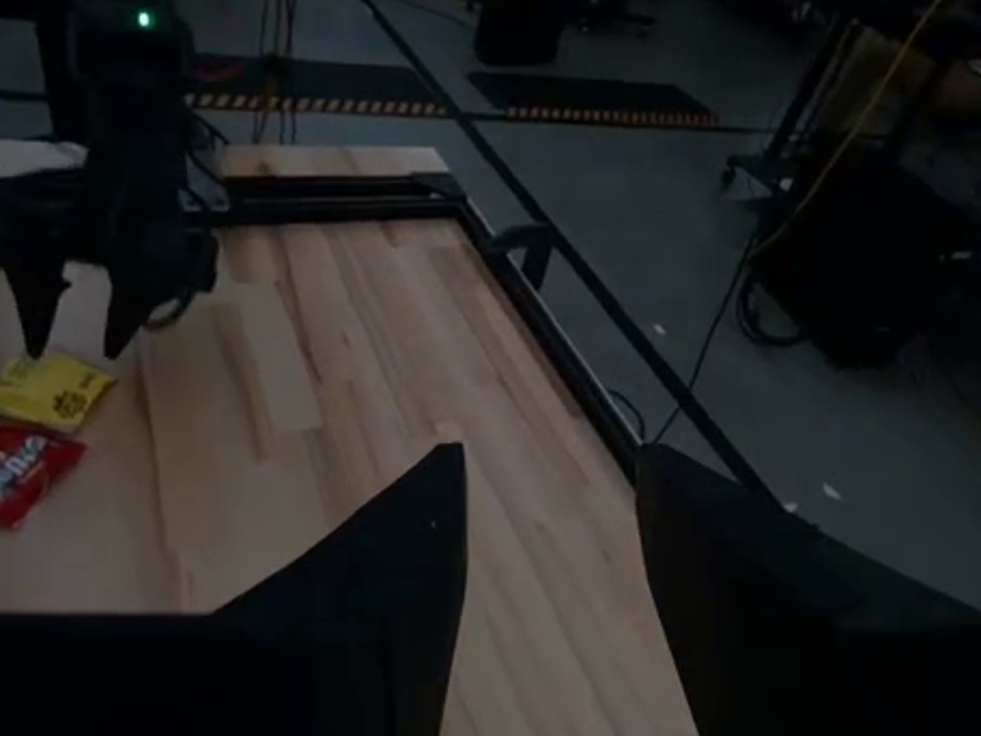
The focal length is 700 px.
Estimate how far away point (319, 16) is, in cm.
374.9
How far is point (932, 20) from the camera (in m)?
2.424
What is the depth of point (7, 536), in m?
0.470
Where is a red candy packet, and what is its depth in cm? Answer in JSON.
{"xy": [5, 474], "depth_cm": 48.2}
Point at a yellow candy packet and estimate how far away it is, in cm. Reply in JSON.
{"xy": [44, 392], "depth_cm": 54.2}
